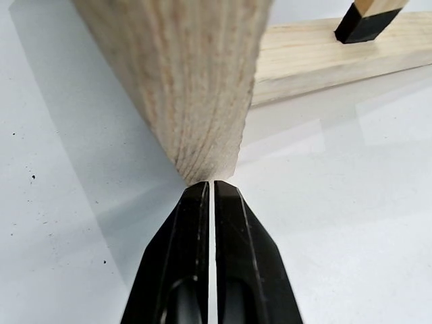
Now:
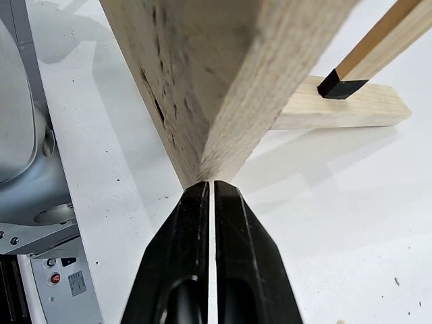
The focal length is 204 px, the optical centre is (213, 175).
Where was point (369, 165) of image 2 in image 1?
[402, 135]
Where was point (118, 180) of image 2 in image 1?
[31, 177]
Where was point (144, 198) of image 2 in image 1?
[69, 202]
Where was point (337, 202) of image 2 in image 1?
[362, 191]
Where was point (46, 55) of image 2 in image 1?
out of view
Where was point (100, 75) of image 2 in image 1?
[19, 33]
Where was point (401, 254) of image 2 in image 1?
out of view
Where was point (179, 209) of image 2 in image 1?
on the gripper
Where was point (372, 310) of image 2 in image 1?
out of view
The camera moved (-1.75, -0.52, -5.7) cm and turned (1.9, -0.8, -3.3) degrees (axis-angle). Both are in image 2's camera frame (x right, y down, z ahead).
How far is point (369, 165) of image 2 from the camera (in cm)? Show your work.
Same point in image 1: (402, 135)
Lens distortion: small
Without the rotation = (402, 135) rotated by (-1.9, 0.8, 3.3) degrees = (408, 153)
Shift in x = 408 - 369 = 39 px
Pixels from centre = 408 - 213 = 195 px
Depth = (focal length * move right - pixels from centre * move ahead) / shift = (204 * (-1.75) - 195 * (-5.7)) / 39 = (-357 - (-1111.5)) / 39 = 754.5 / 39 = 19.3 cm
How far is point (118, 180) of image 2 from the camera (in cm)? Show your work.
Same point in image 1: (31, 177)
Lens distortion: small
Without the rotation = (31, 177) rotated by (-1.9, 0.8, 3.3) degrees = (36, 173)
Shift in x = 36 - 118 = -82 px
Pixels from centre = 36 - 213 = -177 px
Depth = (focal length * move right - pixels from centre * move ahead) / shift = (204 * (-1.75) - (-177) * (-5.7)) / (-82) = (-357 - 1008.9) / (-82) = -1365.9 / (-82) = 16.7 cm
